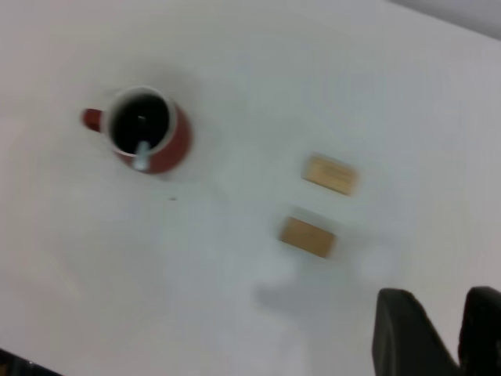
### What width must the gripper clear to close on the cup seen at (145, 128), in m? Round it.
0.11 m

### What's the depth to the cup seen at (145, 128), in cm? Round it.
The camera is 58 cm from the cup seen at (145, 128).

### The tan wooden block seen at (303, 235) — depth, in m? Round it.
0.57 m, roughly.

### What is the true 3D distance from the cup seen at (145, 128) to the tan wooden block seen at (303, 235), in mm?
Close to 231 mm.

